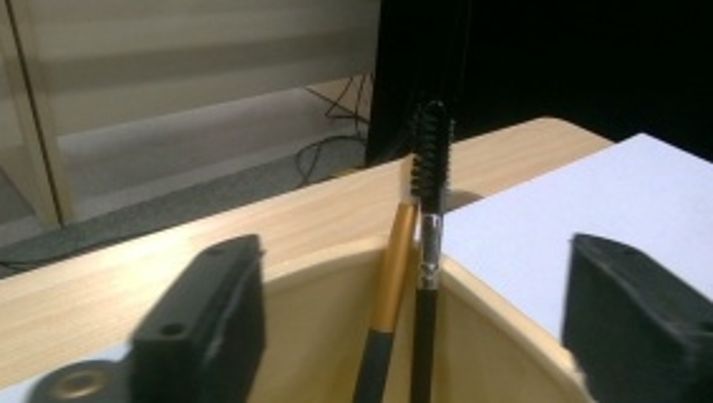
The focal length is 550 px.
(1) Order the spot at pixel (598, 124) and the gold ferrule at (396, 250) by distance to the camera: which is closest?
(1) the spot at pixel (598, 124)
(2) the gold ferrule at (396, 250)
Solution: 2
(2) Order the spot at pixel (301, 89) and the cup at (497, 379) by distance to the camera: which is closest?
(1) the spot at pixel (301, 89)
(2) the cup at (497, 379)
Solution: 2
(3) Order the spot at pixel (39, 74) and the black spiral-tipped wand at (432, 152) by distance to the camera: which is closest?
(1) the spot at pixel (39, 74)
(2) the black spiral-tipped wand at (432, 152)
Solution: 2
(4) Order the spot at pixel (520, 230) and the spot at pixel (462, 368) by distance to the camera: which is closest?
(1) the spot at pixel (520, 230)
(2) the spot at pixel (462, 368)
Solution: 2
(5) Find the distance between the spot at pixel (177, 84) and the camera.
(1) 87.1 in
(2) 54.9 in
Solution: 2
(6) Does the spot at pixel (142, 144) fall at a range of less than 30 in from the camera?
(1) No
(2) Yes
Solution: 1
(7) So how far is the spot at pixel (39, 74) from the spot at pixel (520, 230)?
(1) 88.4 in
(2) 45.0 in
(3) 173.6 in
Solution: 2
